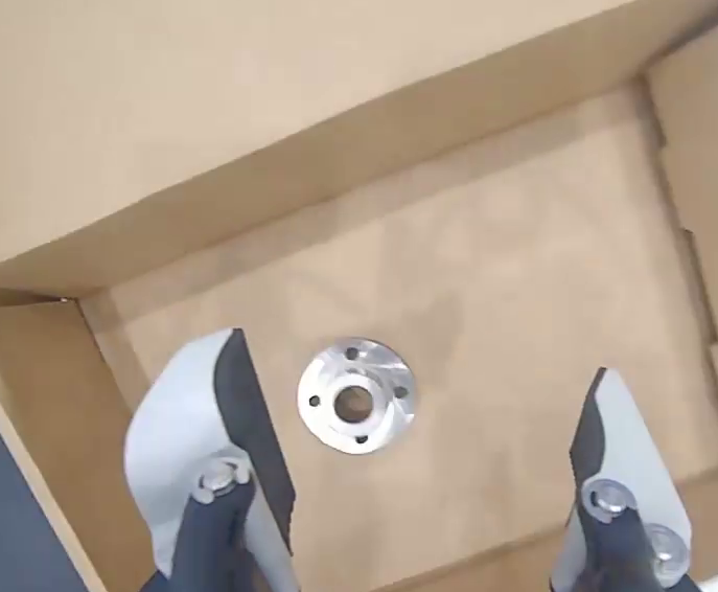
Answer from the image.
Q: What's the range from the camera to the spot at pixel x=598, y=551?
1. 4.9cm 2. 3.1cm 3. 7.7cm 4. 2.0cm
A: 3
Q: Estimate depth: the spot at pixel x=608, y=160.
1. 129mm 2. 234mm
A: 2
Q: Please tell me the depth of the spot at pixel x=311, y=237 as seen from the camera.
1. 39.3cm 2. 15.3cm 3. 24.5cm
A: 3
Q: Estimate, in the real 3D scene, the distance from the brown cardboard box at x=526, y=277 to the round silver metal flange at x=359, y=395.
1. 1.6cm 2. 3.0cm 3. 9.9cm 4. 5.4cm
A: 3
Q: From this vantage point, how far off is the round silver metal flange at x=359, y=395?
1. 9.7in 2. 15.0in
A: 1
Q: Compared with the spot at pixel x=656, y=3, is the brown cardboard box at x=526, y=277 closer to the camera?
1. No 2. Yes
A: 1
